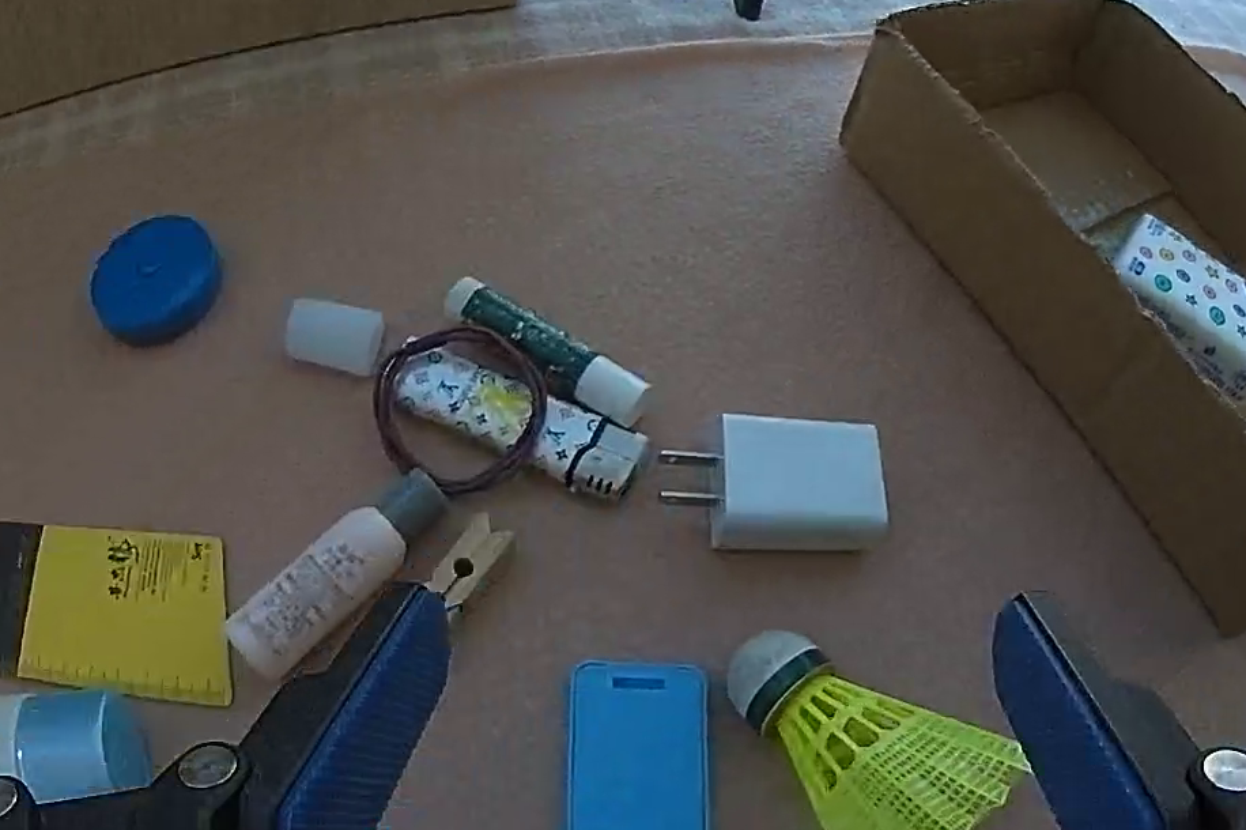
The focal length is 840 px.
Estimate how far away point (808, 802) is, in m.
0.209
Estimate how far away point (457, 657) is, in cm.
21.5
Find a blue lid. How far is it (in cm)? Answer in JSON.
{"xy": [155, 280], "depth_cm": 24.7}
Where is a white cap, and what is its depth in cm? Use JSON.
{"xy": [336, 336], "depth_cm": 25.3}
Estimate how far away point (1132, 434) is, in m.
0.266
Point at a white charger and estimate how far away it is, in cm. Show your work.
Position in the image: (797, 483)
Edge pixels: (773, 417), (773, 550)
Apparent size = 550 − 417 = 133 px
Real size ≈ 3.9 cm
Depth = focal length × real size ÷ apparent size = 840 × 3.9 ÷ 133 = 24.6 cm
